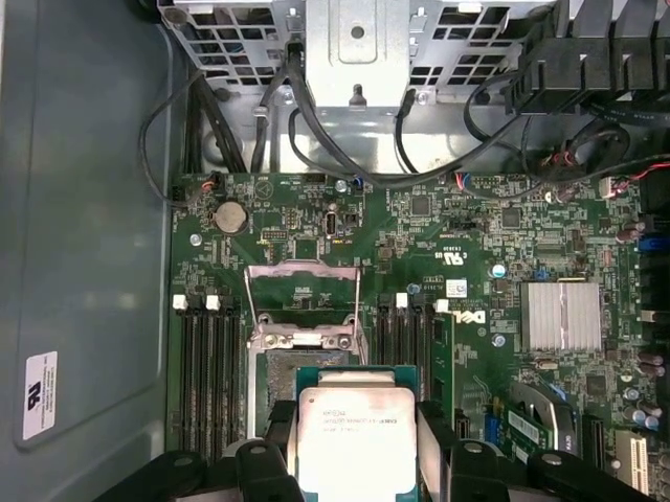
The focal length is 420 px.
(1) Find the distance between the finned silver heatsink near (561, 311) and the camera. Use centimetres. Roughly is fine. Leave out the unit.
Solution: 25
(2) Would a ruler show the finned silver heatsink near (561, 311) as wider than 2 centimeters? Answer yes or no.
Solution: yes
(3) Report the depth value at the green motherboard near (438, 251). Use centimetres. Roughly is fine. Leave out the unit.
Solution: 27
